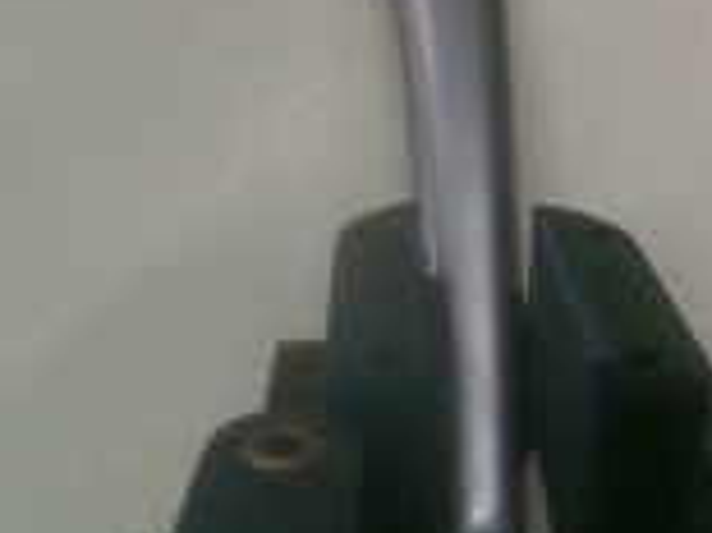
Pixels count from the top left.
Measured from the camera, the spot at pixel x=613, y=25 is 13.6 centimetres away.
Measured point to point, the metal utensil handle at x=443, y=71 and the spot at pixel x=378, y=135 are 3.1 centimetres apart.
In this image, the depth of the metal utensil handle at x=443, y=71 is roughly 10.2 centimetres.
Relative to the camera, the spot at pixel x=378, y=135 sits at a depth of 13.3 centimetres.
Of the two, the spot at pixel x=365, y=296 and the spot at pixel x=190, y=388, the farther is the spot at pixel x=190, y=388.
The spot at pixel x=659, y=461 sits 7.6 centimetres from the camera.
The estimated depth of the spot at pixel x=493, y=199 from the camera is 9.8 centimetres.
